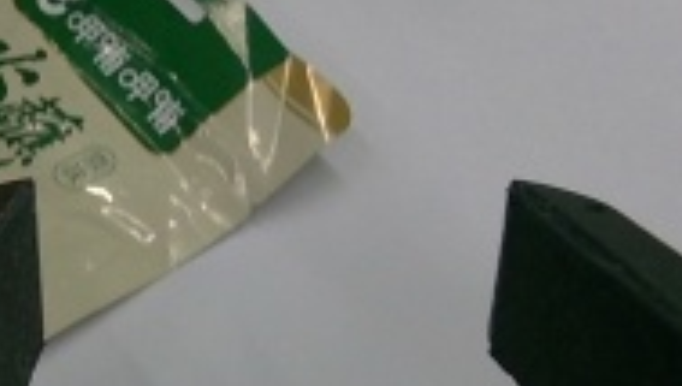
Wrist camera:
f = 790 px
what depth is point 640,81 at
In centimetres, please. Round it.

around 30cm

what depth is point 481,239 at
In centimetres, please. Round it.

around 22cm

what depth is point 236,362 at
In centimetres, please. Round it.

around 18cm

what depth is point 5,232 at
In centimetres, please. Round it.

around 8cm

what depth is point 243,174 at
In centimetres, please. Round it.

around 20cm

what depth is point 669,182 at
In centimetres, please. Round it.

around 26cm

